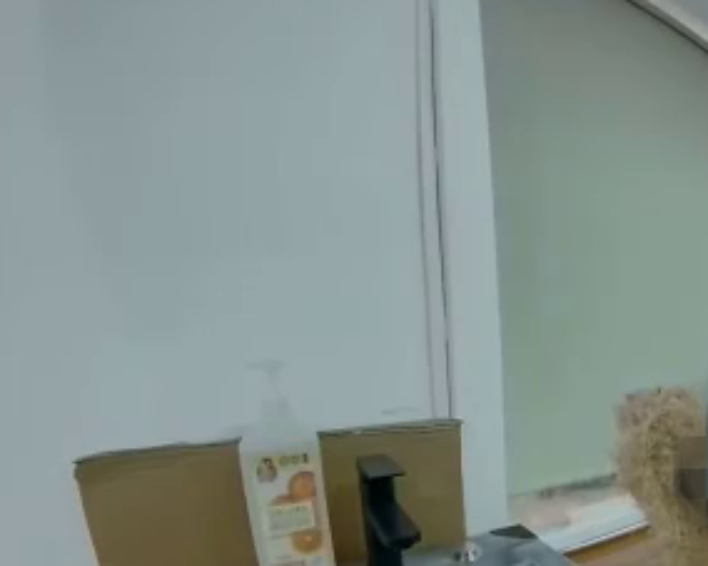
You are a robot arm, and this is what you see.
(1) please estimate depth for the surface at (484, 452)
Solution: 0.565 metres.
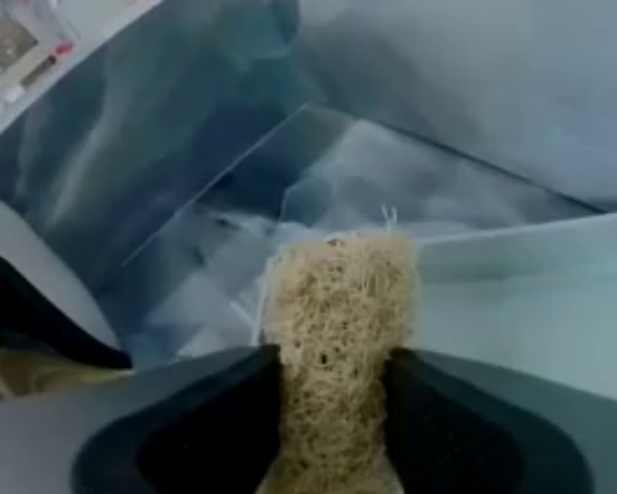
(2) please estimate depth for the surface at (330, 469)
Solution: 0.098 metres.
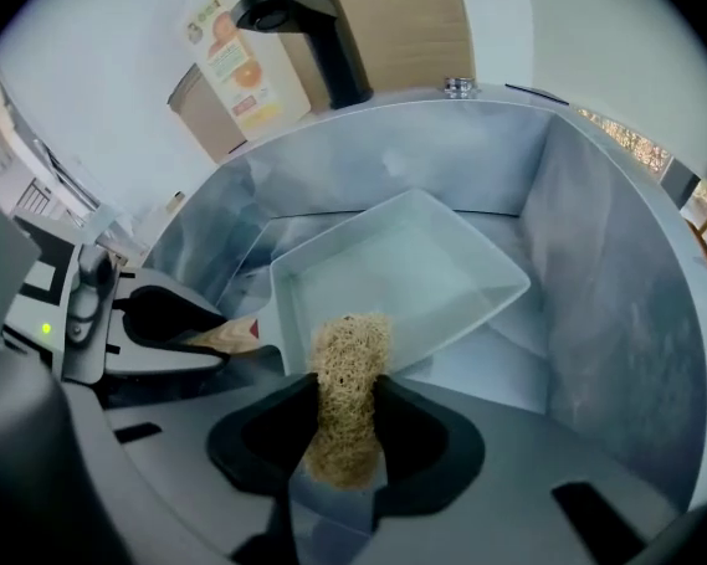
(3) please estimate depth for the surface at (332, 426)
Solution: 0.087 metres.
